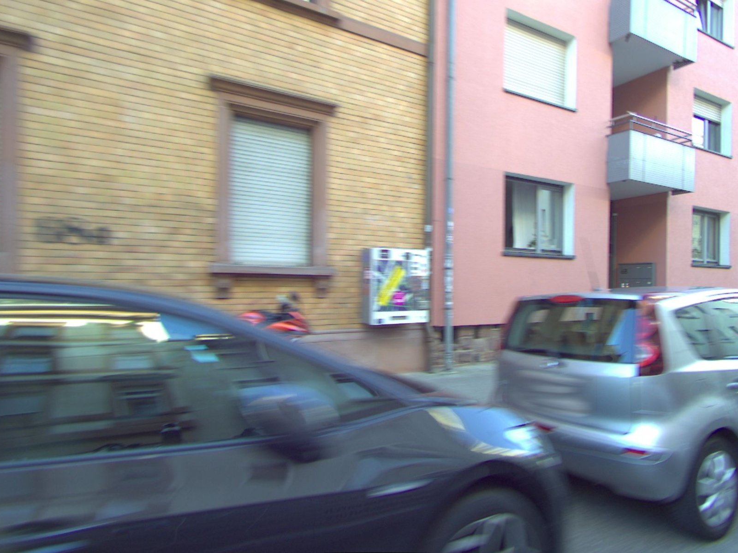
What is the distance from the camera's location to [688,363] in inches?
108

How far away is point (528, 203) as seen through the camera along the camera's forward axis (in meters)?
9.07

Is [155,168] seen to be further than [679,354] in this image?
Yes

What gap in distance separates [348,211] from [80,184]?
3172 millimetres

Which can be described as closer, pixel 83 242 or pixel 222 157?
pixel 83 242

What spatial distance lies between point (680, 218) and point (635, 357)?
9.75 m

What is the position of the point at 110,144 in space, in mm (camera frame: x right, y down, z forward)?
(-2784, -1370, 4948)

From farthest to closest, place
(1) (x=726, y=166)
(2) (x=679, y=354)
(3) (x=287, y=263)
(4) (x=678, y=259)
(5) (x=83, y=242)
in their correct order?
(1) (x=726, y=166), (4) (x=678, y=259), (3) (x=287, y=263), (5) (x=83, y=242), (2) (x=679, y=354)

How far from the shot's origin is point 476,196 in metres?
7.43

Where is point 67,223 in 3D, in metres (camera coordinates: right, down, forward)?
(-3.11, -0.52, 4.73)

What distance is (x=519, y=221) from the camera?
8942 millimetres

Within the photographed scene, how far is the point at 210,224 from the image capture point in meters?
5.42

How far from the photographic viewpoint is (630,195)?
35.7ft

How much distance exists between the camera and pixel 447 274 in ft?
23.0

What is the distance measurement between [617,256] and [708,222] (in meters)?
3.16

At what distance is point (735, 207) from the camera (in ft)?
38.9

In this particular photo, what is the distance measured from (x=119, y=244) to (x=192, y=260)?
2.46ft

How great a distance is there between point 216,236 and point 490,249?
14.6 feet

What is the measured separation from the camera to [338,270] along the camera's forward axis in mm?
6292

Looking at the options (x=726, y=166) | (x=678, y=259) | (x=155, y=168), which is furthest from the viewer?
(x=726, y=166)

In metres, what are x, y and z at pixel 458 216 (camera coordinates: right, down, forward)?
(1.42, -0.92, 7.24)

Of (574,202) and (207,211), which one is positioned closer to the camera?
(207,211)

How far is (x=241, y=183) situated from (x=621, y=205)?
9.45m
